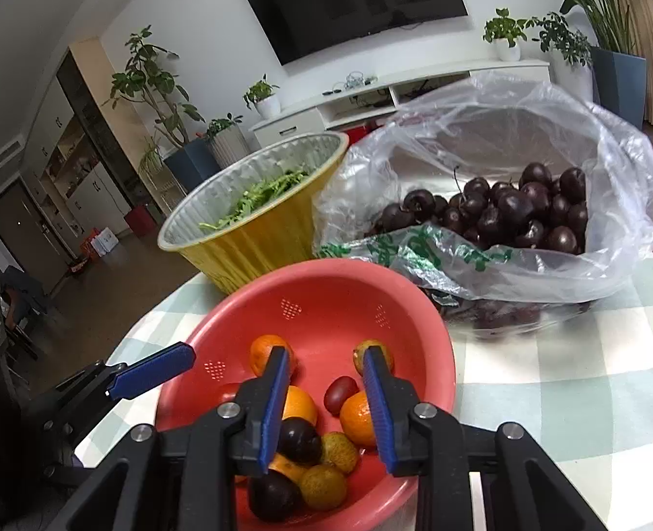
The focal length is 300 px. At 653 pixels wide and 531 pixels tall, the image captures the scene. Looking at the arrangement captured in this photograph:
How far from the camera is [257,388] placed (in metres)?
0.091

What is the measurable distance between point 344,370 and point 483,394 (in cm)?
10.1

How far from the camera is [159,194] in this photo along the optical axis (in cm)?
260.7

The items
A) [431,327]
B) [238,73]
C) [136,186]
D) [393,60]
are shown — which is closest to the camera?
[431,327]

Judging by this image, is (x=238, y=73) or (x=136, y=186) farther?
(x=136, y=186)

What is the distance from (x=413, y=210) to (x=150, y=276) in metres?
2.096

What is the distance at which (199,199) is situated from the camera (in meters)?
0.397

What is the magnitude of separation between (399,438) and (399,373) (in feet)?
0.368

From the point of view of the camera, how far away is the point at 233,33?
167.5 centimetres

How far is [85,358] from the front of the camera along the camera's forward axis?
1.482 m

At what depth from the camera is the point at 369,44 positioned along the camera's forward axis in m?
1.613

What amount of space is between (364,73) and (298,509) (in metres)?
2.245

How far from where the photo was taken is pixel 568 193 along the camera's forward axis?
0.590 ft

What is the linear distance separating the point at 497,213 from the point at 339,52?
2083 mm

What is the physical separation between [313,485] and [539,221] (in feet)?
0.757

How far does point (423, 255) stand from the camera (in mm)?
189

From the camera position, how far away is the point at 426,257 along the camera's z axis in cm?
18.8

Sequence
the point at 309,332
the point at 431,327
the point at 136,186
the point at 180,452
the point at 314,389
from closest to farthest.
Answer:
the point at 180,452
the point at 431,327
the point at 314,389
the point at 309,332
the point at 136,186

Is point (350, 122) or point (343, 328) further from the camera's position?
point (350, 122)

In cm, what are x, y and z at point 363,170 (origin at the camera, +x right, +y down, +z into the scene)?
(3.0, -7.7, 23.2)

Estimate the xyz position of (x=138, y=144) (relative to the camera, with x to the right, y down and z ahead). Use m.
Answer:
(-1.871, -1.235, 2.378)

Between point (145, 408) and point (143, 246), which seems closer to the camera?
point (145, 408)

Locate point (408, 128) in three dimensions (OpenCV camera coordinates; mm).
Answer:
(66, -112, 219)
